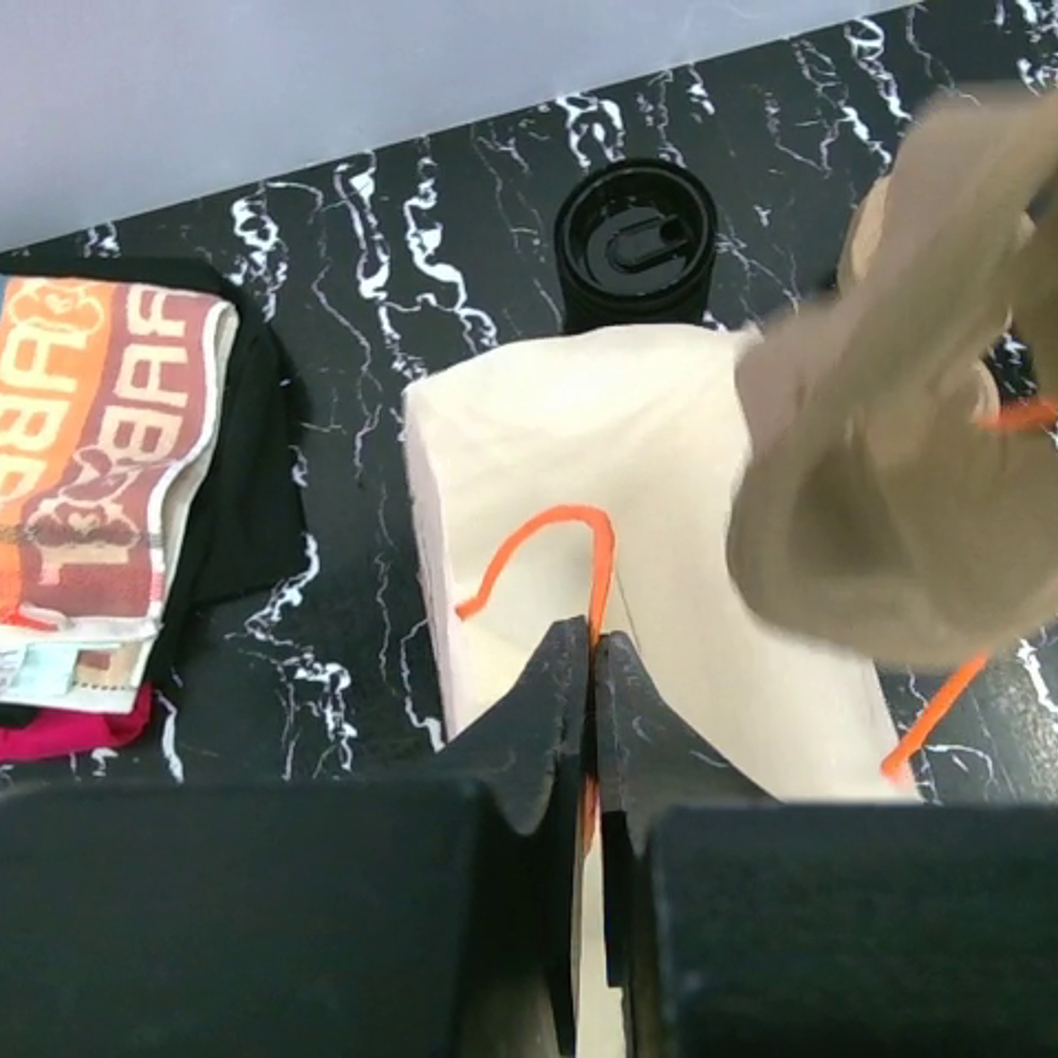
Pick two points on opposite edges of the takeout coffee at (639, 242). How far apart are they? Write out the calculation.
Real span ≈ 8.7 cm
Edges: (555, 249), (715, 237)
Span in pixels = √((715 - 555)² + (249 - 237)²) = 160 px
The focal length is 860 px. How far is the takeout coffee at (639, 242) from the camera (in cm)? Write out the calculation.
Depth = focal length × real span / span in pixels = 860 × 8.7 / 160 = 46.8 cm
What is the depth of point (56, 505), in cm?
44.1
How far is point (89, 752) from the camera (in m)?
0.476
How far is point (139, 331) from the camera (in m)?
0.499
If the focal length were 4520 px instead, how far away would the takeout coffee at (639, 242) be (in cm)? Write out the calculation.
Depth = focal length × real span / span in pixels = 4520 × 8.7 / 160 = 245.8 cm
